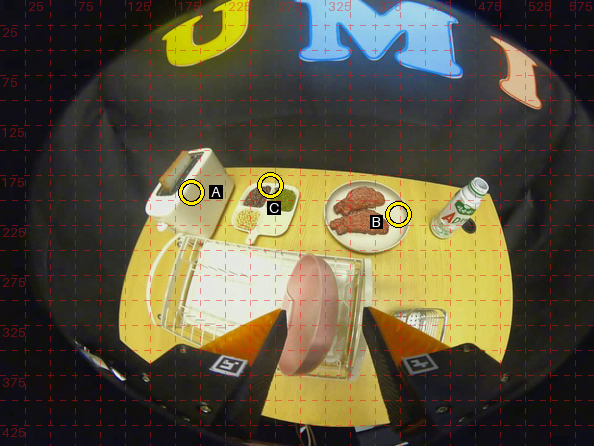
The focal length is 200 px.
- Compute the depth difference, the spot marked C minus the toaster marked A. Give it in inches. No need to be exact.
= 6
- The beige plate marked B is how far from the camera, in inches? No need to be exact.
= 17
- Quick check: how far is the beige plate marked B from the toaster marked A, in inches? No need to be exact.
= 18
